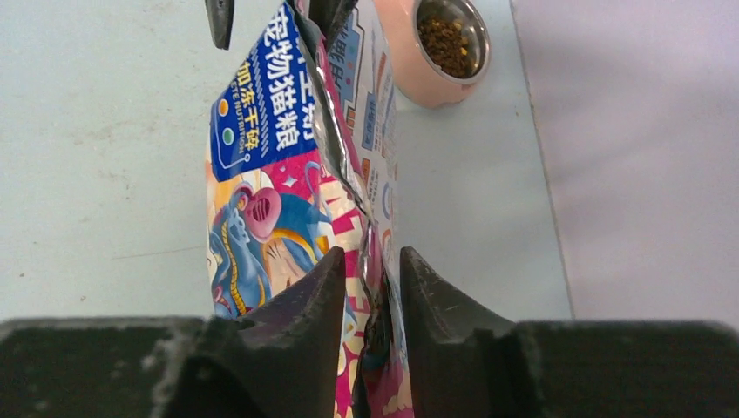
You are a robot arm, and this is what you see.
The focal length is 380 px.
- I'm wondering how far the point at (636, 77) is from the point at (642, 104).
[1] 4.0 cm
[2] 2.8 cm
- 1
- What distance separates the point at (704, 141) from the point at (444, 107)?
[1] 47.2 cm
[2] 32.3 cm
- 2
- What depth would a depth sensor at the camera report for the point at (410, 262)?
[1] 23.3 cm
[2] 12.3 cm
- 2
